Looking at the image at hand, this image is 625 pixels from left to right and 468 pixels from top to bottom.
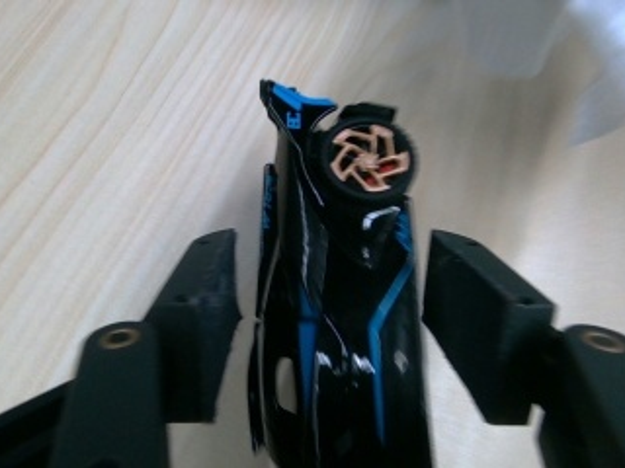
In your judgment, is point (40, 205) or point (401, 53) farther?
point (401, 53)

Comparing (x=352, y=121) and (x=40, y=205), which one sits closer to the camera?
(x=352, y=121)

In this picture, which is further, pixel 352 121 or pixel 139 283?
pixel 139 283

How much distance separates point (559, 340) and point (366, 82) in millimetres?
138

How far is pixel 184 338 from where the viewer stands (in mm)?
70

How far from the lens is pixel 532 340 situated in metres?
0.072

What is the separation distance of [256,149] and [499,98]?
0.102 metres

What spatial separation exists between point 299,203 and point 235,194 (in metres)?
0.082

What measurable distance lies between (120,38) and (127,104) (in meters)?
0.037

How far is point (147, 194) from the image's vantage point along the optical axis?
160 millimetres

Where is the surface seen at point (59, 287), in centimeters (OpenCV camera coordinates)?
(-9.0, 1.9, 14.7)

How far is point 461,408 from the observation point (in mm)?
136

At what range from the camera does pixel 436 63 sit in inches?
7.19

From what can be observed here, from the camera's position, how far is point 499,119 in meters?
0.173

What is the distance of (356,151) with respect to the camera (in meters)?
0.082

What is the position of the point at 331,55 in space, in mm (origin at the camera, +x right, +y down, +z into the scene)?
(8, -77, 184)

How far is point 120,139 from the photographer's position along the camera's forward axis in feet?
0.552

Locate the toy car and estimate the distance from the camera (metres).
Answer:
[340,293], 0.079 metres
